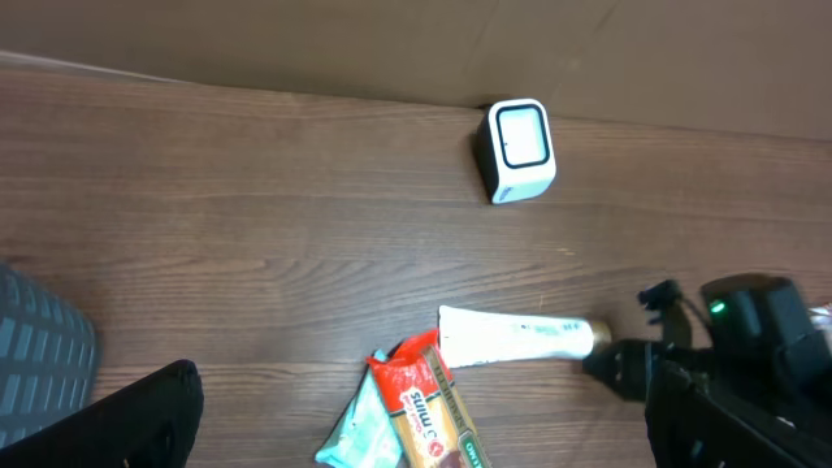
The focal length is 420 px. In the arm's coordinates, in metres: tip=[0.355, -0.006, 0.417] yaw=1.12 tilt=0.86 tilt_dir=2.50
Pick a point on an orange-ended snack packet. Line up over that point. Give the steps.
Orange-ended snack packet: pixel (414, 378)
Going straight down, the gripper lands at: (334, 400)
Error right in the image ≈ 0.082 m
Error up in the image ≈ 0.022 m
Image right, in the arm's axes = (cos(yaw), sin(yaw)) = (cos(1.12), sin(1.12)) = (0.436, 0.900)
Image up, in the arm's axes = (-sin(yaw), cos(yaw)) = (-0.900, 0.436)
Move = error right * image right + error up * image up = 0.082 * (0.436, 0.900) + 0.022 * (-0.900, 0.436) = (0.016, 0.083) m
New position = tip + move = (0.355, -0.006) + (0.016, 0.083) = (0.371, 0.077) m
Length of the move = sqrt(0.016^2 + 0.083^2) = 0.085 m
Lined up to begin with (within 0.02 m)? 0.085 >= 0.02, so no
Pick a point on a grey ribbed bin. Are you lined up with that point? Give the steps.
Grey ribbed bin: pixel (47, 333)
Going straight down, the gripper lands at: (334, 400)
Error right in the image ≈ -0.247 m
Error up in the image ≈ 0.047 m
Image right, in the arm's axes = (cos(yaw), sin(yaw)) = (cos(1.12), sin(1.12)) = (0.436, 0.900)
Image up, in the arm's axes = (-sin(yaw), cos(yaw)) = (-0.900, 0.436)
Move = error right * image right + error up * image up = -0.247 * (0.436, 0.900) + 0.047 * (-0.900, 0.436) = (-0.150, -0.202) m
New position = tip + move = (0.355, -0.006) + (-0.150, -0.202) = (0.205, -0.208) m
Length of the move = sqrt((-0.150)^2 + (-0.202)^2) = 0.252 m
Lined up (within 0.02 m)? 0.252 >= 0.02, so no
